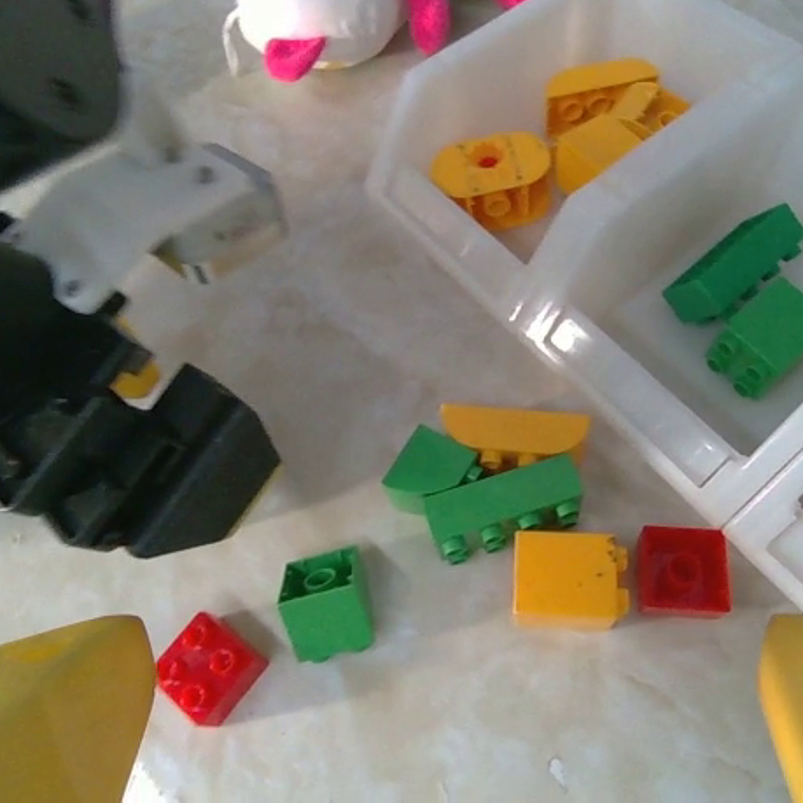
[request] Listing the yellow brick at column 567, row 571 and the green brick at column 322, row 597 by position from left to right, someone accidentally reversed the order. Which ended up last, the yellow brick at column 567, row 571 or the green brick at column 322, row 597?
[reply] the green brick
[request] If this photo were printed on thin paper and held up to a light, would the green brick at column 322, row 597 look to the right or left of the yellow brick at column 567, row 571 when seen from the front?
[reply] left
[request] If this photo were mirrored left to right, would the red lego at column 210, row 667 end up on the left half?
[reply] no
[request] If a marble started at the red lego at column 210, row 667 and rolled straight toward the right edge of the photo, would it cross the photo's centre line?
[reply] yes
